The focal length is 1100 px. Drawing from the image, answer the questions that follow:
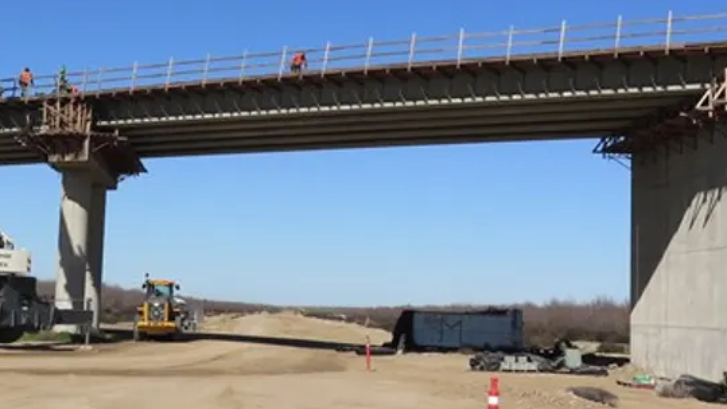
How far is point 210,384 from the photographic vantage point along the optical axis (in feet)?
85.9

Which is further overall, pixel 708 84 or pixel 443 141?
pixel 443 141

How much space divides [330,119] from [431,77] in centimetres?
498

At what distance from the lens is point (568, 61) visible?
39.4 m

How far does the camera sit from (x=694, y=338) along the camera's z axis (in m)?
37.9

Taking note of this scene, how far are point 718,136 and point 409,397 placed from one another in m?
16.9

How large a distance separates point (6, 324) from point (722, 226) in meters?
23.4

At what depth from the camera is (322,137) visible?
4926cm

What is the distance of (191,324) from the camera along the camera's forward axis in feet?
196

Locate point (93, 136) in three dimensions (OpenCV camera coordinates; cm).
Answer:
(-1229, -308, 4887)

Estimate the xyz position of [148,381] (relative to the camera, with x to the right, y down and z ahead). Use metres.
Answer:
(-5.09, 4.20, 25.80)

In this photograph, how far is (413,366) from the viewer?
4099cm

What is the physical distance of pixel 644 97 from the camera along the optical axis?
38844 mm

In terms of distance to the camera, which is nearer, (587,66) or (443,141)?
(587,66)

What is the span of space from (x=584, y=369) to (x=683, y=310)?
159 inches

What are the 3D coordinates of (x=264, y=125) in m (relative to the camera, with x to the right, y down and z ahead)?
(-4.30, -3.41, 47.29)

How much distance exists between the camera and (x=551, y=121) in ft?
145

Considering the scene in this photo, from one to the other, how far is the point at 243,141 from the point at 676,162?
1983cm

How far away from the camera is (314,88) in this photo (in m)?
44.4

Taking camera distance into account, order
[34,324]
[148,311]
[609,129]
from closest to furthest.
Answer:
[34,324] < [609,129] < [148,311]

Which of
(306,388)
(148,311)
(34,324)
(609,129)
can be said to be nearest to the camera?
(306,388)

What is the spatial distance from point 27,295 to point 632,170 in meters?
24.1

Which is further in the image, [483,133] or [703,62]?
[483,133]
